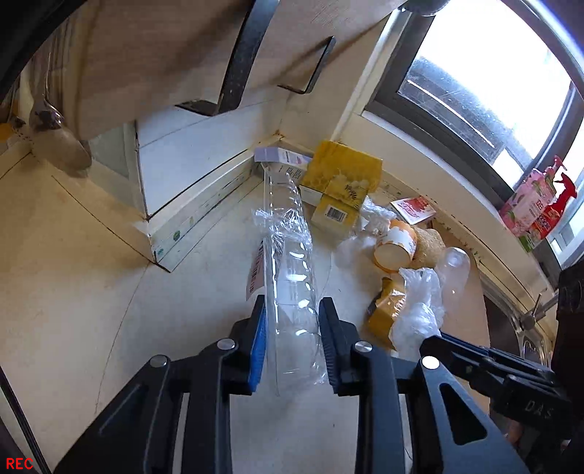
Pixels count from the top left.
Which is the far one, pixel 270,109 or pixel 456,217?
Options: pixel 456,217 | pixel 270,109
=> pixel 456,217
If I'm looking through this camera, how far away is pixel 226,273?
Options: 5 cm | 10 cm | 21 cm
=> 21 cm
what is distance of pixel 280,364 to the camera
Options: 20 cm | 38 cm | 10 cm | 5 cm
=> 10 cm
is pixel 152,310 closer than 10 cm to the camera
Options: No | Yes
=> No
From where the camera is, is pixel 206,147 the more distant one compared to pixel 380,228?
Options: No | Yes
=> No
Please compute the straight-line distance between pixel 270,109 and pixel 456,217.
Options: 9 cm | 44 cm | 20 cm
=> 44 cm
